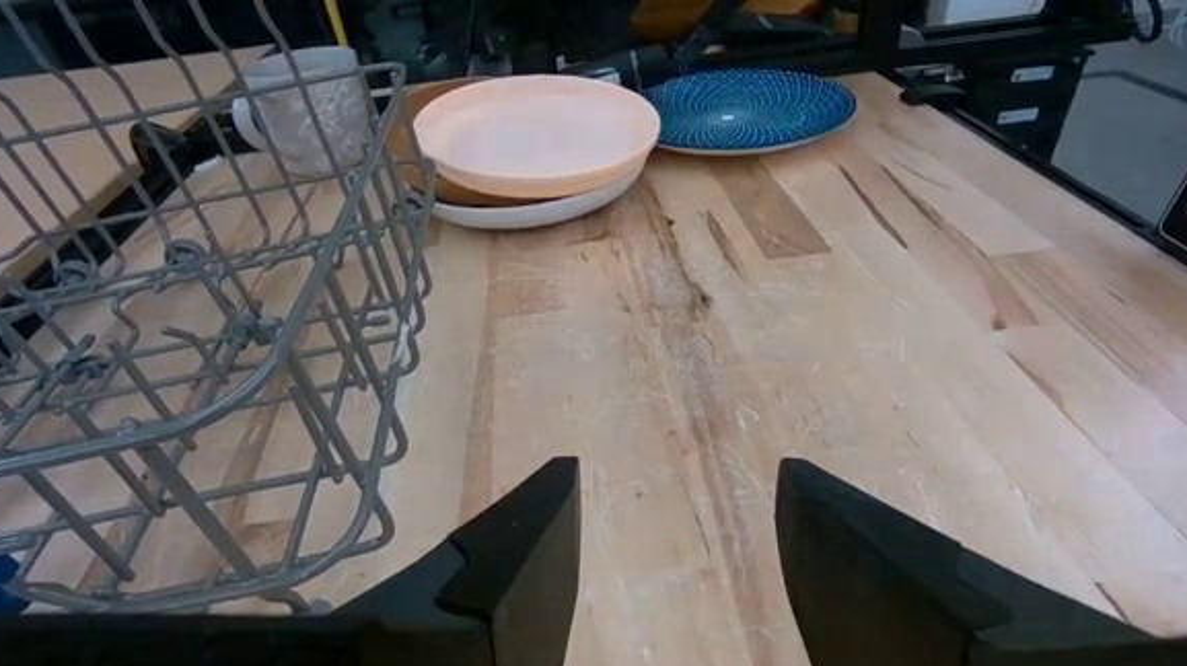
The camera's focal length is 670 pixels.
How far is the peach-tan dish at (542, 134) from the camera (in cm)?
51.6
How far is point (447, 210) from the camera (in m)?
0.474
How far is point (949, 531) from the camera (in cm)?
26.2
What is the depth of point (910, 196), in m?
0.466
